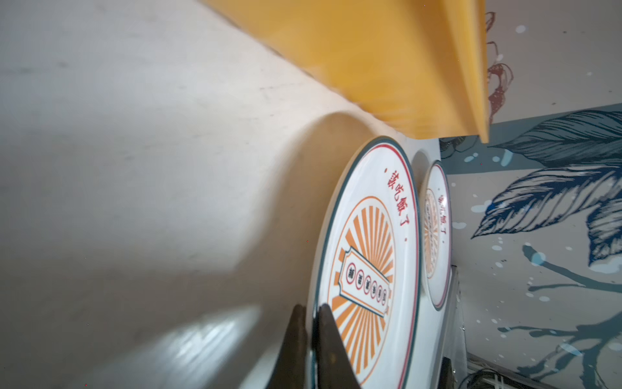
How far away does pixel (230, 353) sit from the point where this was shot, in centimeters? Just the number.
8.0
Where along the depth axis is pixel (270, 98), counting from the camera, in centimeters? Just the number.
9.2
what is distance between pixel (270, 98) and pixel (239, 229)
Use centimeters. Just the number.
5.2
Say the depth of pixel (352, 63). Use centimeters. Just the number.
8.5
Camera-wise, pixel (530, 234) or pixel (282, 347), which is closer?
pixel (282, 347)
Depth ordering question: pixel (239, 229) in front of pixel (557, 220) relative to the camera? (yes/no)
Yes
dist pixel (557, 220) to pixel (230, 353), in centimeters? Just the number.
55.5
